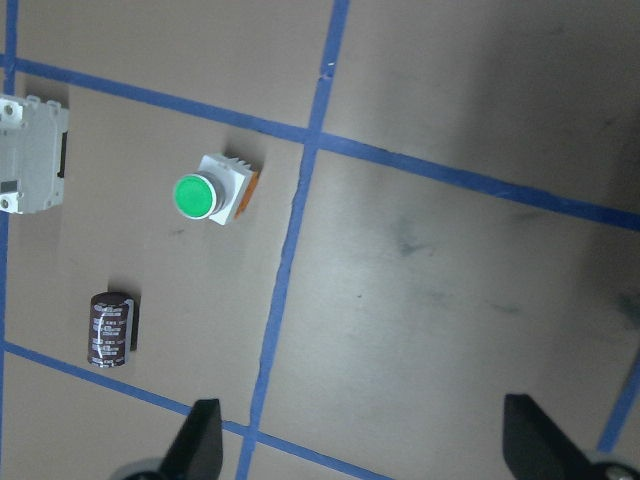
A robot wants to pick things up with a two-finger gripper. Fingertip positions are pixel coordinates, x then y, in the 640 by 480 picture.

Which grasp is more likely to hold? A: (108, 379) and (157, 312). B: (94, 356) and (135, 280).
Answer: B

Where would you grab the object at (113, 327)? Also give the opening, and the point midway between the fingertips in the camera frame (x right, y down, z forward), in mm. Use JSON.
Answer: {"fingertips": [[100, 275], [135, 372]], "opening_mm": 83, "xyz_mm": [-162, 68, 364]}

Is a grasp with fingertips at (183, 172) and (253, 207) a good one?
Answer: Yes

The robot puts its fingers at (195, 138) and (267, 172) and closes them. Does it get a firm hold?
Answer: No

